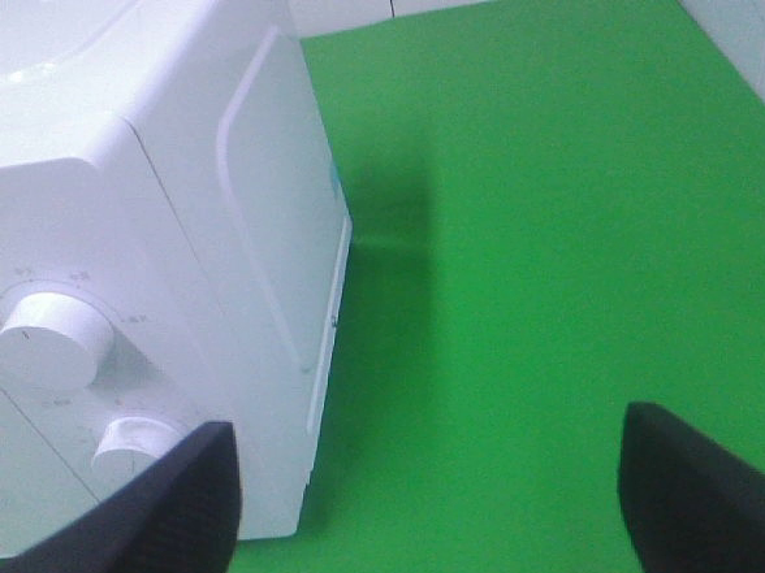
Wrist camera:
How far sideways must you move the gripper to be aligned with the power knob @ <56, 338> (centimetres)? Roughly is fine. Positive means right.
-13
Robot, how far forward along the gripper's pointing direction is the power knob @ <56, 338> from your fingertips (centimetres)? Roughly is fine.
11
